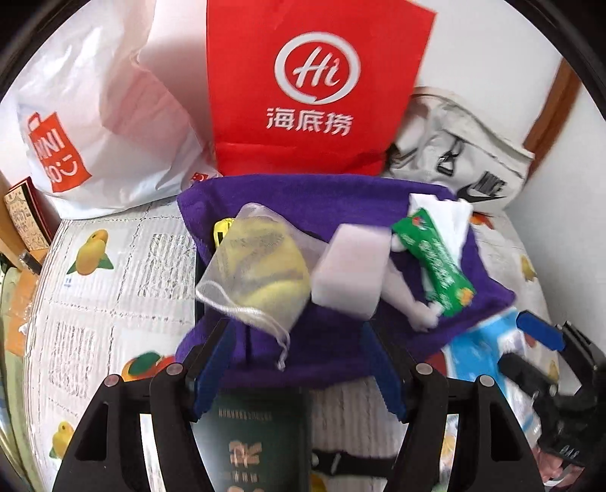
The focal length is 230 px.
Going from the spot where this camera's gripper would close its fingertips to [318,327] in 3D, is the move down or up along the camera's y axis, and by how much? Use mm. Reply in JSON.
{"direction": "down", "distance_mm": 23}

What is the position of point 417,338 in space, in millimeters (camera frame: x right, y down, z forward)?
(104, 67, 179)

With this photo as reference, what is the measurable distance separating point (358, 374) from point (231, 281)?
0.401 ft

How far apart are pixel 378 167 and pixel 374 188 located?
43mm

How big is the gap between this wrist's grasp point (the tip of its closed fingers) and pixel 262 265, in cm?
6.8

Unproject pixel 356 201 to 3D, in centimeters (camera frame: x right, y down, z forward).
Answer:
(7.4, -7.8, 28.4)

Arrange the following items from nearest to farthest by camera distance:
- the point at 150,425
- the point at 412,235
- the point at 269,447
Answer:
the point at 269,447, the point at 150,425, the point at 412,235

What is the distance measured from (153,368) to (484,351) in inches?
12.02

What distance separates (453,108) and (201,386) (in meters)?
0.39

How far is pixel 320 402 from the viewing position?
0.566 ft

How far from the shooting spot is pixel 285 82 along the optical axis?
185 mm

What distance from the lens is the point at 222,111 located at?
0.21 m

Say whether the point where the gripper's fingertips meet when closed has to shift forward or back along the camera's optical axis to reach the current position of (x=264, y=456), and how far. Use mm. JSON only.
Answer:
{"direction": "back", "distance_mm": 33}

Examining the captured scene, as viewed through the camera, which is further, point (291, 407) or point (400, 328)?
point (400, 328)

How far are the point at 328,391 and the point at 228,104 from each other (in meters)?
0.30

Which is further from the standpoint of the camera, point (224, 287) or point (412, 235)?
point (412, 235)

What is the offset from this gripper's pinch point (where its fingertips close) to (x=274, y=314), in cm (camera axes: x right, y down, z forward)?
(-1.8, 0.3, 3.5)

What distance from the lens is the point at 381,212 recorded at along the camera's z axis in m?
0.29

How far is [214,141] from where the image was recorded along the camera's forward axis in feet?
0.81

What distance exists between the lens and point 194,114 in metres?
0.23

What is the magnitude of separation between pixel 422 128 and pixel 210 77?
0.926 feet

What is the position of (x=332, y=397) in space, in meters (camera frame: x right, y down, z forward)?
(0.029, 0.117, 0.176)

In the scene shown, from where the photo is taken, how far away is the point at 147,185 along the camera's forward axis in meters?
0.21

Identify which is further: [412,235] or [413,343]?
[412,235]

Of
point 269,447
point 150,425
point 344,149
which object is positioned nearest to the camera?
point 269,447

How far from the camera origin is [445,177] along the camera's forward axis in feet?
0.93

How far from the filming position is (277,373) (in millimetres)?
150
